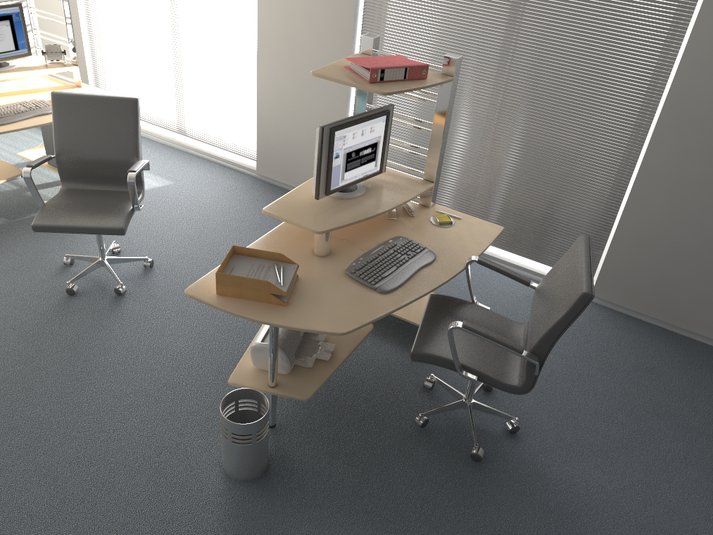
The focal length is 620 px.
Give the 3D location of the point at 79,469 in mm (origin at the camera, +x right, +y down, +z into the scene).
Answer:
(-1217, 888, 2745)

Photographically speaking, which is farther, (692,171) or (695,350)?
(695,350)

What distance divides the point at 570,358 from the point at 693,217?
1.09m

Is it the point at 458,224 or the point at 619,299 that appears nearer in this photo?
the point at 458,224

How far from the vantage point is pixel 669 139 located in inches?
139

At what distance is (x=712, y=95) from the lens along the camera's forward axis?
10.9ft

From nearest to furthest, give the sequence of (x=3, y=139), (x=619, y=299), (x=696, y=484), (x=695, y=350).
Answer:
1. (x=696, y=484)
2. (x=695, y=350)
3. (x=619, y=299)
4. (x=3, y=139)

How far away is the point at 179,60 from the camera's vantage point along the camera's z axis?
5.17 m

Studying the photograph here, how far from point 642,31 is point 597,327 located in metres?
1.76

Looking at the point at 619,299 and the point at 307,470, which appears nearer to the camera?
the point at 307,470

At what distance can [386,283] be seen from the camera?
9.30ft

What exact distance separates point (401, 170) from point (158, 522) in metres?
2.92

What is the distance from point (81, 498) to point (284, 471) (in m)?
0.86

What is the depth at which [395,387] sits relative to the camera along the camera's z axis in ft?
11.0

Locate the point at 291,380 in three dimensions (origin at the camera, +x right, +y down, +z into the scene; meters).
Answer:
(-0.31, 0.53, 2.92)

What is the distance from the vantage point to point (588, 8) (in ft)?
11.5

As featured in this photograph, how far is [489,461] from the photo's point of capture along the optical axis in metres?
3.00

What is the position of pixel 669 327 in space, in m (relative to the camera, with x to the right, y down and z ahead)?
(2.00, 0.39, 4.00)

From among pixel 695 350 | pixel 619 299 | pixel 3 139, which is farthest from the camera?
pixel 3 139

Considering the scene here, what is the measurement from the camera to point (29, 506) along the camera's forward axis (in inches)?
101

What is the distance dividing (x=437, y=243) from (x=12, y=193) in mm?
3329

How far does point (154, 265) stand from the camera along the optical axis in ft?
13.3

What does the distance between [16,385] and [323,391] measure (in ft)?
5.02
